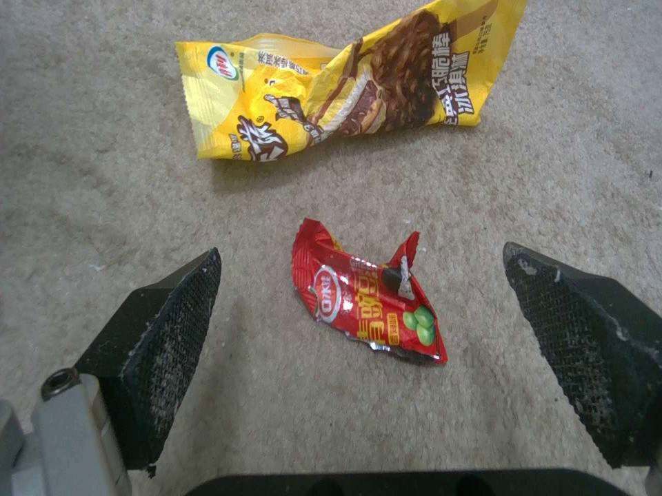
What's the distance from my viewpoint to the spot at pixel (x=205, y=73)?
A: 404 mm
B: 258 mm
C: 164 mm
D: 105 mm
C: 164 mm
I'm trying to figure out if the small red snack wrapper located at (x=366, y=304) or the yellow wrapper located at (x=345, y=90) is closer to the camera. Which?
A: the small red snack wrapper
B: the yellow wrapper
A: the small red snack wrapper
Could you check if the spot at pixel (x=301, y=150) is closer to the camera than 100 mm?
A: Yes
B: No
B: No
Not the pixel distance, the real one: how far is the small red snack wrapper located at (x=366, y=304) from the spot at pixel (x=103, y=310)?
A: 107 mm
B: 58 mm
A: 107 mm
